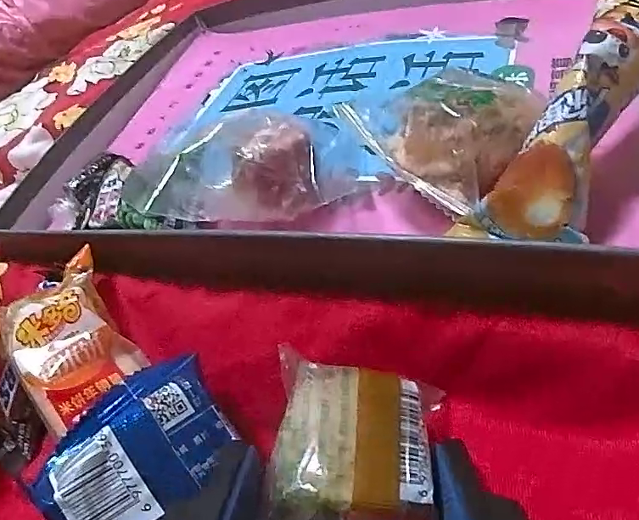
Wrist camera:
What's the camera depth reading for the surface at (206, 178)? about 172 mm
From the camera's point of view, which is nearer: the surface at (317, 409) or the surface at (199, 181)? the surface at (317, 409)
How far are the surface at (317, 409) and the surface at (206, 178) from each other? about 95 mm
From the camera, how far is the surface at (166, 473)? about 110 mm
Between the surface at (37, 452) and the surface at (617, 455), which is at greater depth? the surface at (37, 452)
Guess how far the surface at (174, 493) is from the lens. about 108 mm
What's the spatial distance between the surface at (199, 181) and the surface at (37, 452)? about 116 mm
